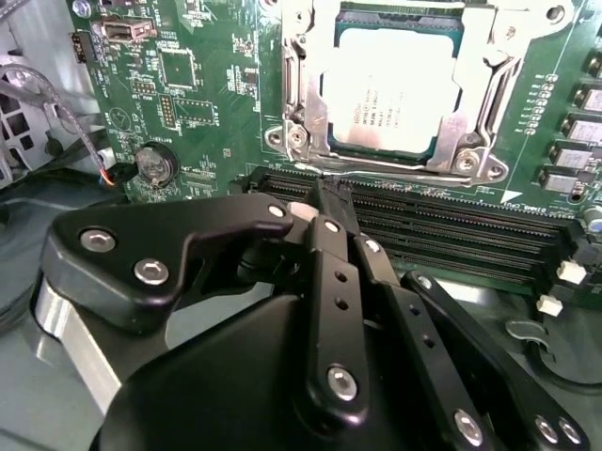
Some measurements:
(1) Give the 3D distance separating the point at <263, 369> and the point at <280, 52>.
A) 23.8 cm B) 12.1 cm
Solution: B
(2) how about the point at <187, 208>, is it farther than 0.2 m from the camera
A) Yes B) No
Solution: B
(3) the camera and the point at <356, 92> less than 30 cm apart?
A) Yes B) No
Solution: A
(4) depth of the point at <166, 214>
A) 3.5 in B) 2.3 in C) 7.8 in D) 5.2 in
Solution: A
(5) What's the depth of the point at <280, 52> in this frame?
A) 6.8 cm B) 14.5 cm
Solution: B
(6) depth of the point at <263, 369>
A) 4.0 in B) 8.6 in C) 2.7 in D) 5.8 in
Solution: C
